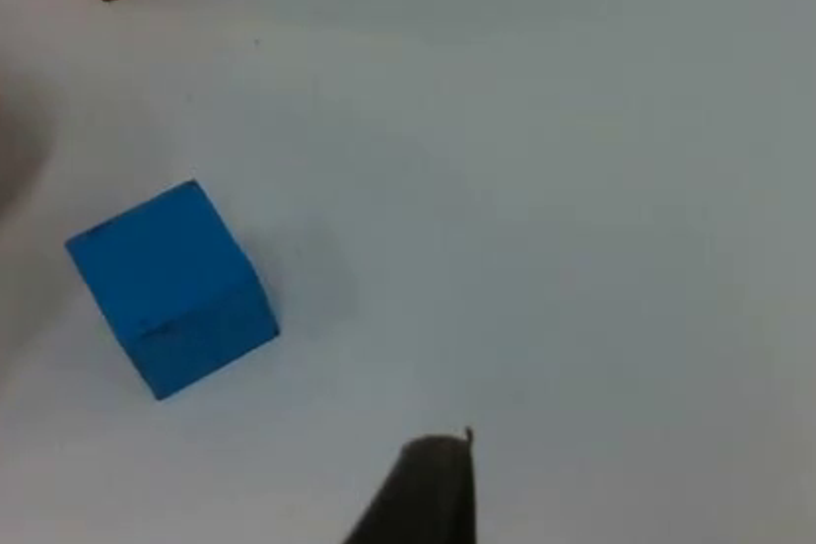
width across the blue cube: 4.8 centimeters.
